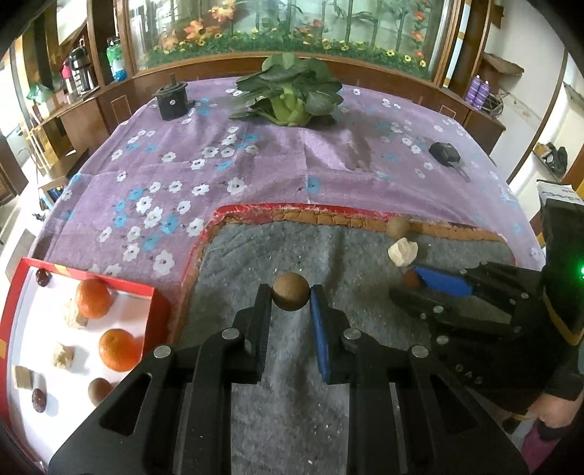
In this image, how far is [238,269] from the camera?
0.574 feet

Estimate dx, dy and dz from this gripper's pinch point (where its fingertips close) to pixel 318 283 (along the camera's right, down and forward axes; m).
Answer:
(0.023, 0.000, 0.039)

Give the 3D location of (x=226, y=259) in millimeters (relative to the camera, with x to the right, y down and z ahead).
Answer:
(-52, 17, 178)

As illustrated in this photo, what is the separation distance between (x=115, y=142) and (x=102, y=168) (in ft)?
0.256

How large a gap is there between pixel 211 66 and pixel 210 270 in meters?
1.186

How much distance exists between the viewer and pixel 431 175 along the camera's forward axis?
28.4cm

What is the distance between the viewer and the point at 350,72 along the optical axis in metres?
0.915

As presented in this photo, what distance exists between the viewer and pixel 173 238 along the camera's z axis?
0.644 feet

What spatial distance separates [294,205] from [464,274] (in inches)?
6.52

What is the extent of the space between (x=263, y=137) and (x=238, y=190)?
115 mm

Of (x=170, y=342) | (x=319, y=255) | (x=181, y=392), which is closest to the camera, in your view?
(x=181, y=392)

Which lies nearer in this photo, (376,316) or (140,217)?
(376,316)

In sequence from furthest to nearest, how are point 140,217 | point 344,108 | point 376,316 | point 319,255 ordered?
point 344,108
point 140,217
point 319,255
point 376,316

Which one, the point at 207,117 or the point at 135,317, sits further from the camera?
the point at 207,117

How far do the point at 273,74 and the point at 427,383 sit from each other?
332 millimetres

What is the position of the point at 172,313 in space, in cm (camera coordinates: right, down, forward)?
(-9.0, 5.7, 15.0)

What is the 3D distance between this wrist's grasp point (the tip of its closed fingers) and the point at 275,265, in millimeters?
52

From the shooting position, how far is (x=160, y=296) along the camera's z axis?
0.463 feet

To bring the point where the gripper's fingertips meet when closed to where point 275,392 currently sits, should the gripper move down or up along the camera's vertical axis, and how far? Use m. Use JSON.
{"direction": "down", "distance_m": 0.068}

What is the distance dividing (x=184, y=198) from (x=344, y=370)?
22.4cm

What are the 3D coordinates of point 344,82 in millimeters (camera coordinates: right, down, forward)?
(297, -841, 977)

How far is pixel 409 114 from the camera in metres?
0.423

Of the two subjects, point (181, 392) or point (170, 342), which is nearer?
point (181, 392)

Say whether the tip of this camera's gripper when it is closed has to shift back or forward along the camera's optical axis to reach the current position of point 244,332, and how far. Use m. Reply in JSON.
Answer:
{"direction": "back", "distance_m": 0.049}

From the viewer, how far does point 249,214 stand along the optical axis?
0.667 feet

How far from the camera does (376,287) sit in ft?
0.574

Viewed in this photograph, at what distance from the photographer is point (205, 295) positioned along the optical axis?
16.1cm
